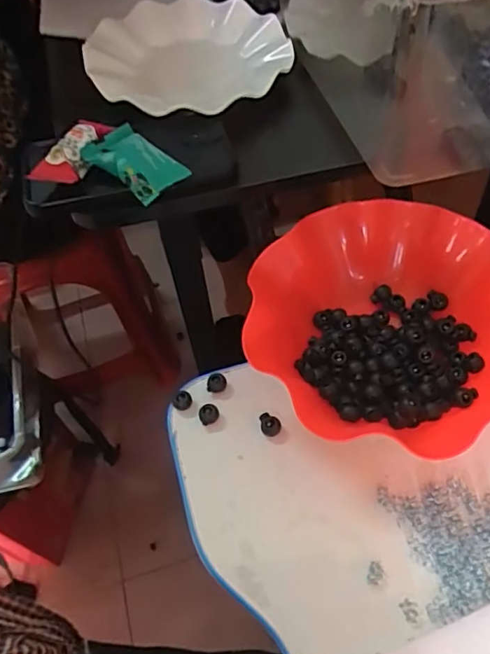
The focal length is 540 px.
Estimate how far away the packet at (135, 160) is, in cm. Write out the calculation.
Edges: (80, 152), (190, 175)
True size ~ 8.6 cm
Size in pixels = sqrt((190 - 80)**2 + (175 - 152)**2) = 112 px
Distance from the camera = focal length * true size / size in pixels = 540 * 8.6 / 112 = 41.5 cm
